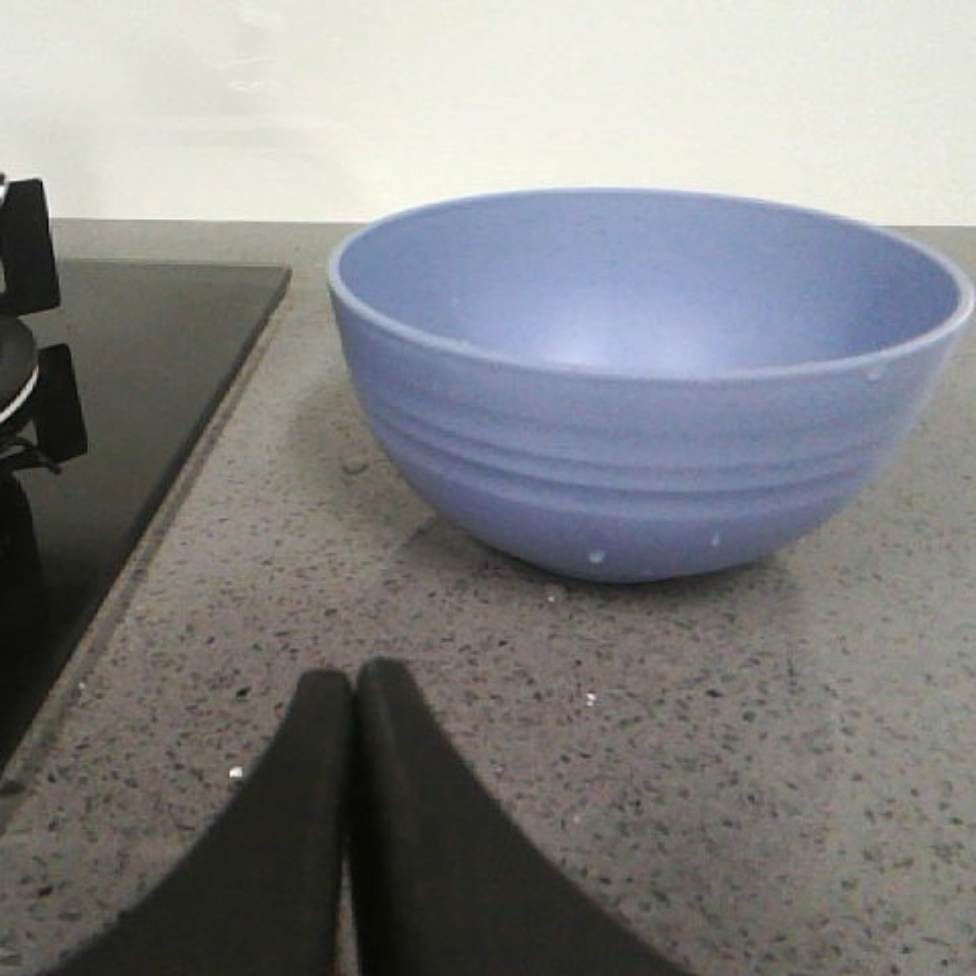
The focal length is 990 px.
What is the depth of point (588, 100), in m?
0.549
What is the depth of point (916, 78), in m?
0.537
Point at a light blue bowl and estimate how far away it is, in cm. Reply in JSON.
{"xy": [635, 385], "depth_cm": 18.2}
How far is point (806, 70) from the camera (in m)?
0.537
